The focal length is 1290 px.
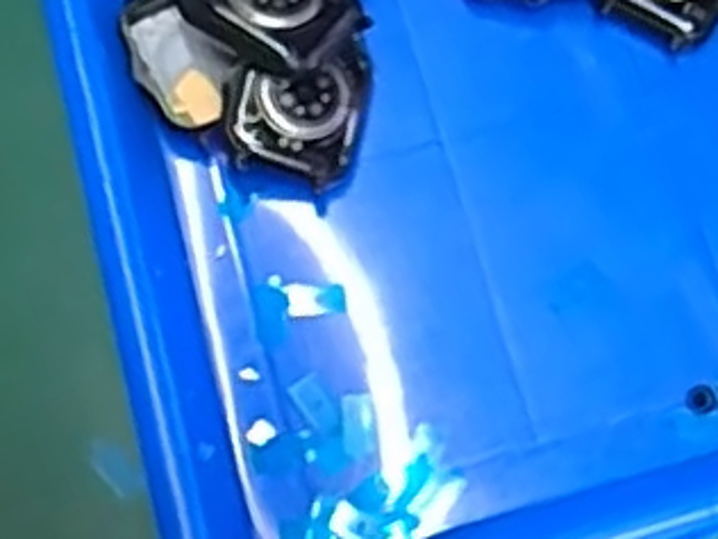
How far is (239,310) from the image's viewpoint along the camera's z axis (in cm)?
34.8

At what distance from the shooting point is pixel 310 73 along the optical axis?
34.5 cm

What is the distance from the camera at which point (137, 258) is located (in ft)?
1.14

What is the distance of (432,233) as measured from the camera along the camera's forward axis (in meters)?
0.35

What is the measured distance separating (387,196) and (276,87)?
43 mm

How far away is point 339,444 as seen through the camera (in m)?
0.34

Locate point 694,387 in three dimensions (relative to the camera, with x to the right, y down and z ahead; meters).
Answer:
(0.089, 0.031, 0.339)

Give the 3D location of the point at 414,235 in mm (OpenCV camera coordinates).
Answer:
(16, -10, 355)

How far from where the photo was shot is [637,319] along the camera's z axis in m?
0.35

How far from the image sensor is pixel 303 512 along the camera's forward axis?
0.33m

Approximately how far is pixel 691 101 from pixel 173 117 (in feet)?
0.48

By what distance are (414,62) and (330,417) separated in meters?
0.10

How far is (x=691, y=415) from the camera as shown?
1.105 feet

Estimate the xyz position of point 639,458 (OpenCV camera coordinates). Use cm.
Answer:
(7.3, 4.9, 33.4)

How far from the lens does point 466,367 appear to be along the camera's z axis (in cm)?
34.2
